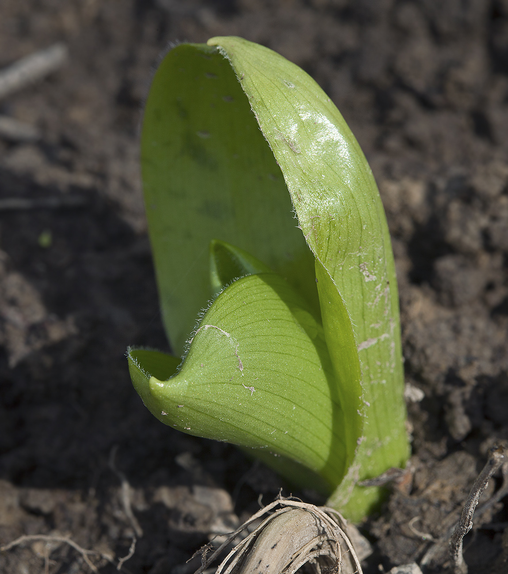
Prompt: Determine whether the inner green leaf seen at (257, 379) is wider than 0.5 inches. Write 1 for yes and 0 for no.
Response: 1

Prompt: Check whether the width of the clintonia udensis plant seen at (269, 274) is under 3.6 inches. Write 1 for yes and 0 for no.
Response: 1

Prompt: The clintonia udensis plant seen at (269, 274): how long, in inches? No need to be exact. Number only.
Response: 3

